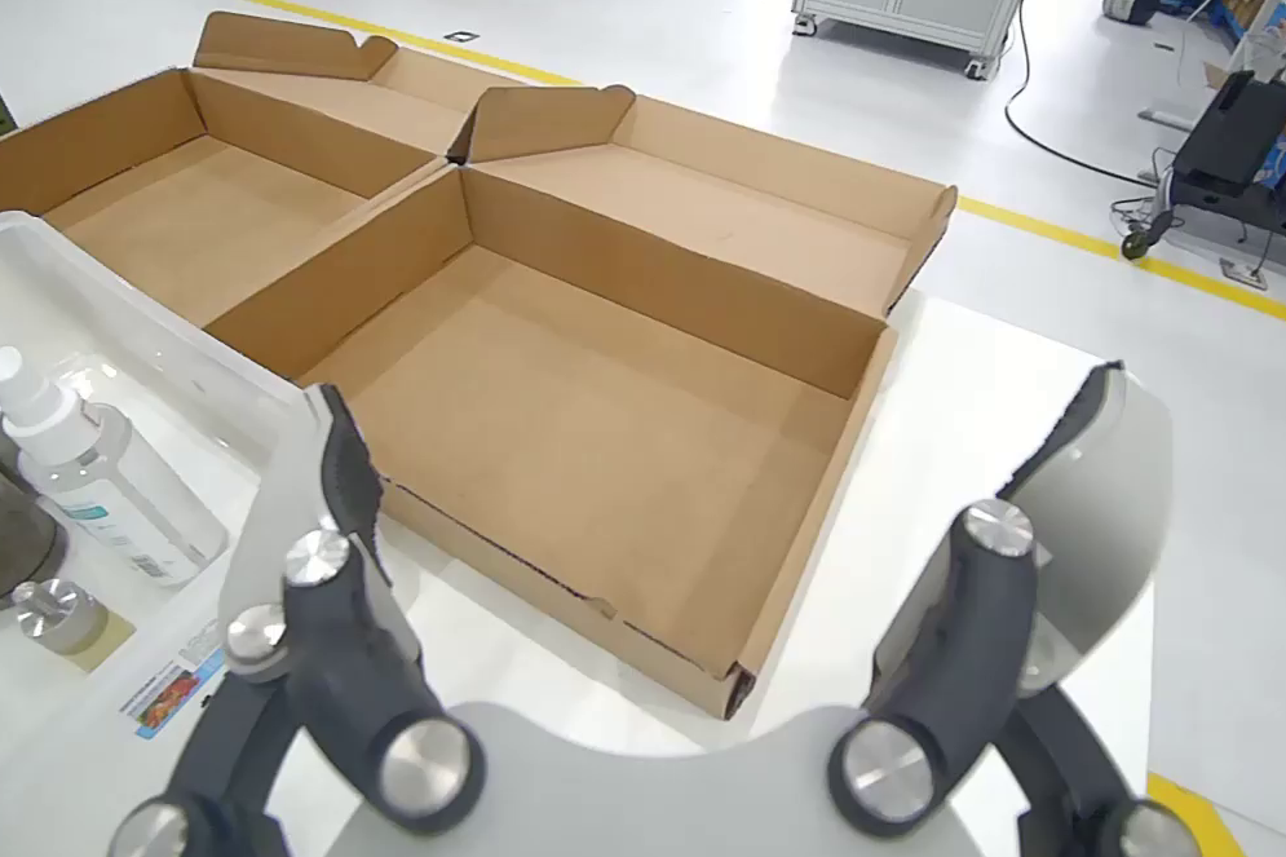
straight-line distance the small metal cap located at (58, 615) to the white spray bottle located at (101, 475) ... 65 mm
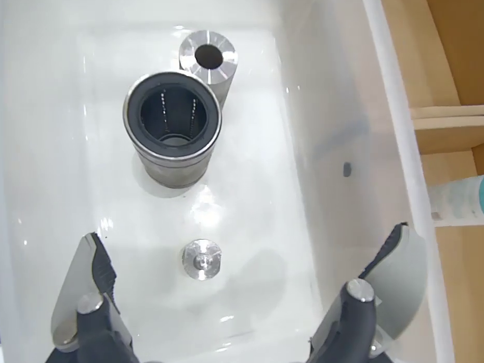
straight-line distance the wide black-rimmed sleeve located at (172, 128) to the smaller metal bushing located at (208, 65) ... 49 mm
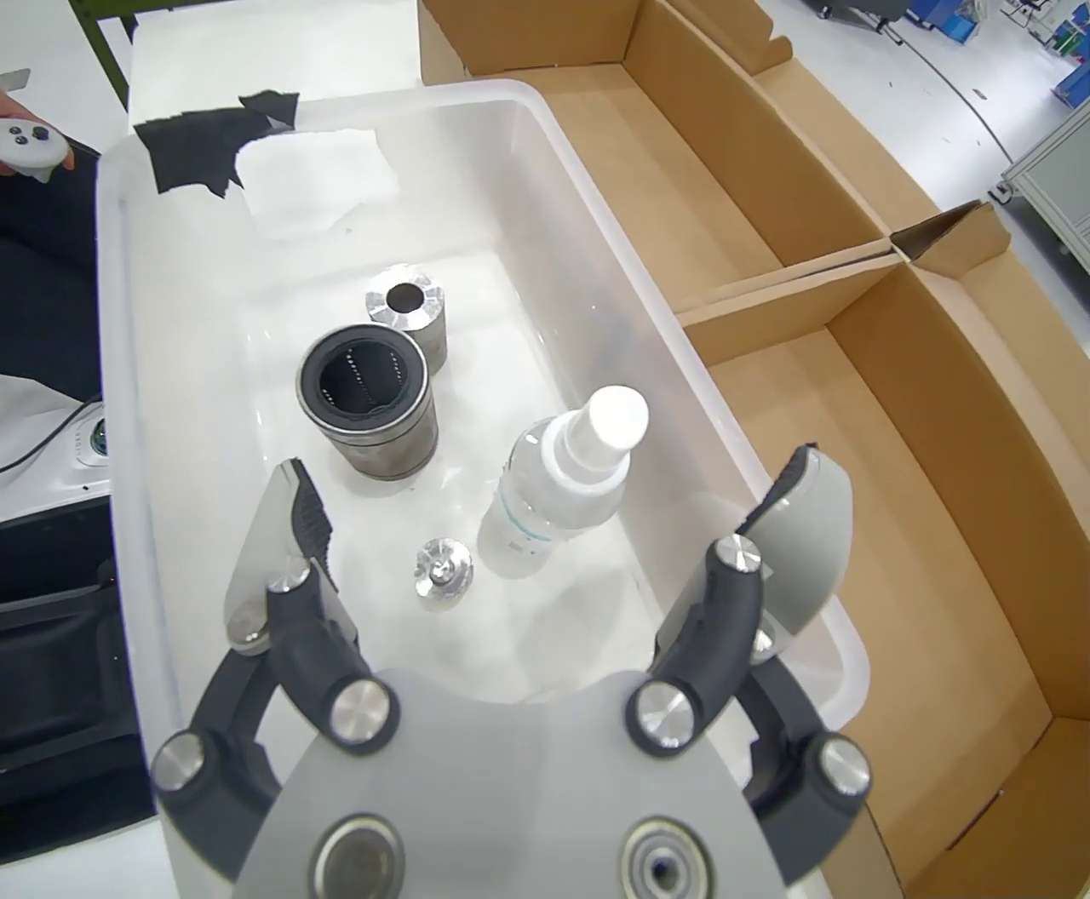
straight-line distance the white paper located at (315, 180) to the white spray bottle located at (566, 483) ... 198 mm
